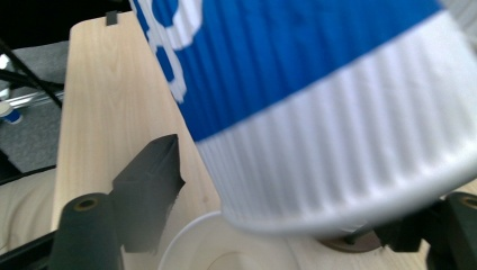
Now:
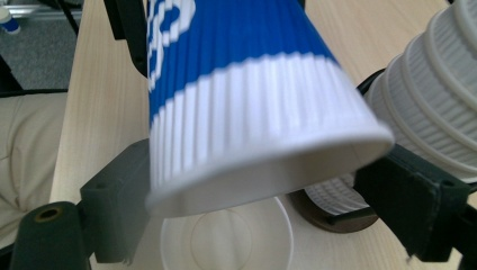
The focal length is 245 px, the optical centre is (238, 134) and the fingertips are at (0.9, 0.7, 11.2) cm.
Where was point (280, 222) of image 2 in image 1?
[290, 260]
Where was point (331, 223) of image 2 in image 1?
[350, 242]
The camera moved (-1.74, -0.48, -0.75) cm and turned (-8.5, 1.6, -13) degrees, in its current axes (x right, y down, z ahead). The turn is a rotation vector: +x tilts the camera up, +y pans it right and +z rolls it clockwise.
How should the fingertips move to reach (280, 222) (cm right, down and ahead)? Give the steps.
Same point in image 1: (290, 260)
Lens distortion: small
Without the rotation = (290, 260) rotated by (8.5, -1.6, 13) degrees = (256, 224)
Shift in x = 256 - 280 = -24 px
Pixels from centre = 256 - 238 = 18 px
Depth = (focal length * move right - pixels from centre * move ahead) / shift = (245 * (-1.74) - 18 * (-0.75)) / (-24) = (-426.3 - (-13.5)) / (-24) = -412.8 / (-24) = 17.2 cm
Right of the camera = (x - centre x) * depth / focal length = (280 - 238) * 17.2 / 245 = 2.9 cm
Down from the camera = (y - centre y) * depth / focal length = (222 - 134) * 17.2 / 245 = 6.2 cm
From the fingertips = (right, down, depth) - fingertips = (2.9, 6.2, 17.2) - (0.9, 0.7, 11.2) = (2.0, 5.5, 6.0) cm
Between the fingers? no
